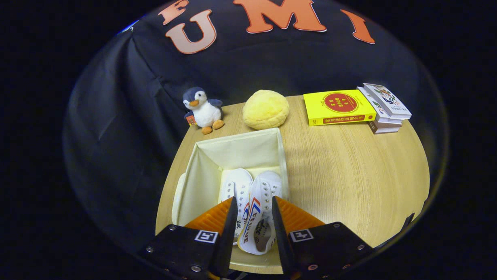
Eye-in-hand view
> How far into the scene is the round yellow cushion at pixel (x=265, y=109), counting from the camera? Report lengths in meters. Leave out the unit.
0.405
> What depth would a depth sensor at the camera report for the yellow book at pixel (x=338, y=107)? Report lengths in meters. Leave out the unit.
0.377
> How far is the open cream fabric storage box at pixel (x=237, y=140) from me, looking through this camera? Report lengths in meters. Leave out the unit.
0.273
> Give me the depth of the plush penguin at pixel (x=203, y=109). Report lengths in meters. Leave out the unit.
0.509
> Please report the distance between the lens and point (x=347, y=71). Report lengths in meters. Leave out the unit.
0.431
